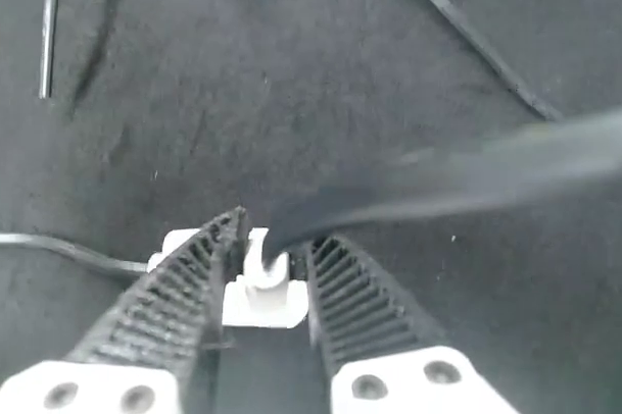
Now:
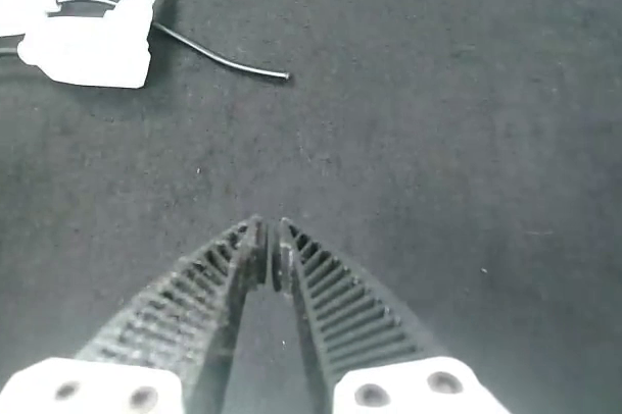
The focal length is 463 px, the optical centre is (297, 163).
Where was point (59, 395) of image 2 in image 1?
on the gripper
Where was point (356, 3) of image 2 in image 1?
out of view
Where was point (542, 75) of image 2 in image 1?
out of view
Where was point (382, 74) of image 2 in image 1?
out of view
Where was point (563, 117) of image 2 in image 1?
out of view
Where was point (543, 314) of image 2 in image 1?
out of view
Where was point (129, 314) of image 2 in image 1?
on the gripper
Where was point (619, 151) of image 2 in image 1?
out of view
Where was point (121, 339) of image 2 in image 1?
on the gripper
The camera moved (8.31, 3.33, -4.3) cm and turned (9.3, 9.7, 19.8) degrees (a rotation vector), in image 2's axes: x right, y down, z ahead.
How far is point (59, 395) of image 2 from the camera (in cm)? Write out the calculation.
In image 1: it moves with the camera, so can't triangulate
Depth by eye ~ 7.2 cm
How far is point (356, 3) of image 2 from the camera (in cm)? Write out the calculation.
In image 1: out of view, so can't triangulate
Depth by eye ~ 22.6 cm
